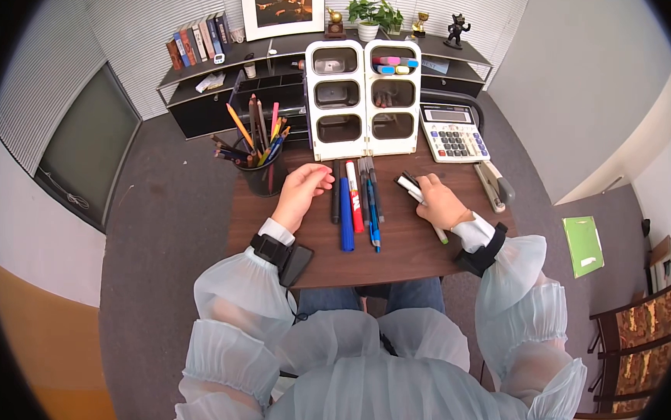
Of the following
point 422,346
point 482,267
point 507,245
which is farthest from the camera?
point 422,346

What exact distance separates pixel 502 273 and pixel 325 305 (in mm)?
415

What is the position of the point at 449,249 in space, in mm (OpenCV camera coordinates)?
(200, 71, 382)

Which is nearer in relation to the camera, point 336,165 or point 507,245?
point 507,245

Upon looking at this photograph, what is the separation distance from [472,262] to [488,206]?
16.2 cm

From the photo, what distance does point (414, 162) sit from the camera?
0.472m

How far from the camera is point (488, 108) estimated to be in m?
1.551

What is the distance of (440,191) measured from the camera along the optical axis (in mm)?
363

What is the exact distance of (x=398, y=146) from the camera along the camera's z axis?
1.494ft

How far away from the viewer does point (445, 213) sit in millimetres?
340

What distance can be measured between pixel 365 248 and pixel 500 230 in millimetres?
234

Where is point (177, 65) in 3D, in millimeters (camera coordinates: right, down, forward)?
(-981, -870, 1008)

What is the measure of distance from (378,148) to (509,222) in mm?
335

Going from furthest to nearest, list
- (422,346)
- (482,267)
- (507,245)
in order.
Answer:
(422,346), (482,267), (507,245)

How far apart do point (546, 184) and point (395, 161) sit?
1.584 metres

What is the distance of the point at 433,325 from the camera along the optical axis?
0.483 meters

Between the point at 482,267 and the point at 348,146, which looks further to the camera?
the point at 348,146

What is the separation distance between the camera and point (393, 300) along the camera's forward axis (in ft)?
2.036

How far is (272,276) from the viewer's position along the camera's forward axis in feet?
1.091

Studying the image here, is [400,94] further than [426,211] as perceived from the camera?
Yes

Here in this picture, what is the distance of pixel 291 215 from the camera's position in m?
0.353

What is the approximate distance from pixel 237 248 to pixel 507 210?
0.562 metres

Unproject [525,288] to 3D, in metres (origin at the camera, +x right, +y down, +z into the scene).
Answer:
(0.267, 0.114, 0.242)
